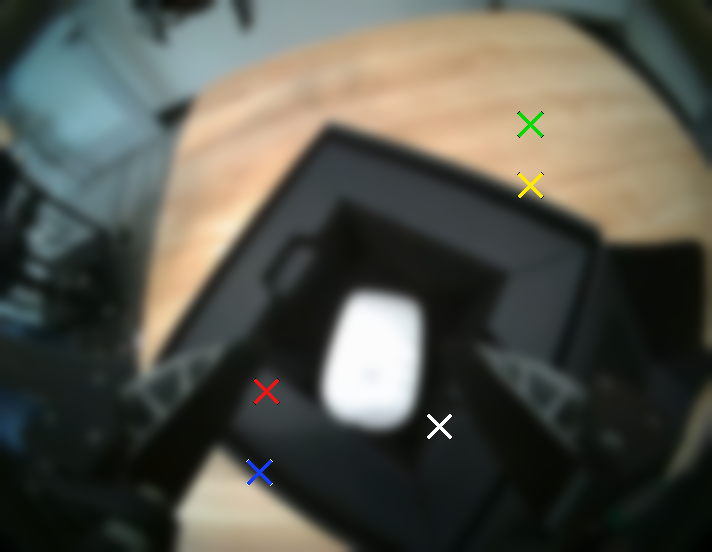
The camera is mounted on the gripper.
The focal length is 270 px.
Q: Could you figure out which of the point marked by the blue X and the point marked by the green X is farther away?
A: point marked by the green X
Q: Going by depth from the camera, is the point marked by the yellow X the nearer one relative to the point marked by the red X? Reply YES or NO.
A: NO
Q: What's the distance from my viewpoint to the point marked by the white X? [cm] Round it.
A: 13
